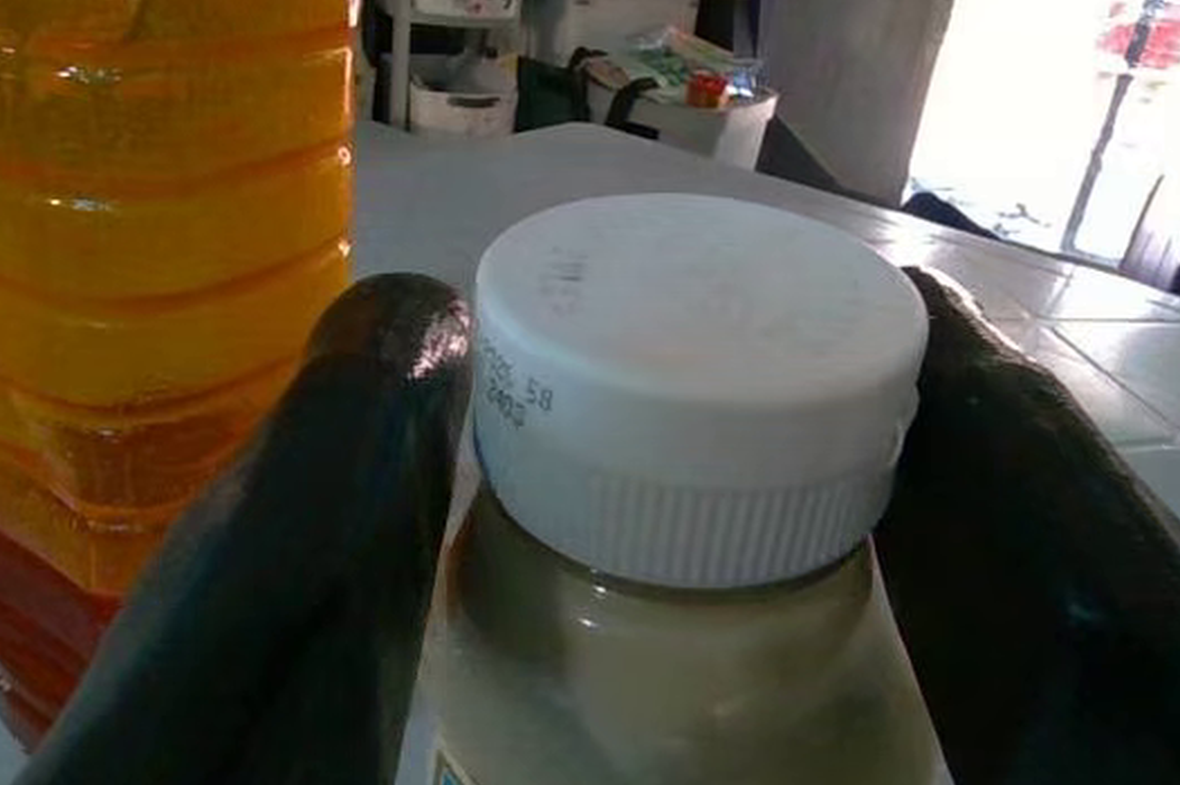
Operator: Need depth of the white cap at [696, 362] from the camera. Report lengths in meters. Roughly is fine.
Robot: Close to 0.06 m.
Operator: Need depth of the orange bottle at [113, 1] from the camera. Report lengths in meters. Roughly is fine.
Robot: Close to 0.11 m.
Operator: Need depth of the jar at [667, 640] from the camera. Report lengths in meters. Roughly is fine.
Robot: Close to 0.07 m.
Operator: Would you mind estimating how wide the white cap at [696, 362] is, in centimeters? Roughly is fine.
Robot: Close to 3 cm.
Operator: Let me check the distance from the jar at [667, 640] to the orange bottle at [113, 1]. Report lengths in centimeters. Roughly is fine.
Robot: It's about 10 cm.
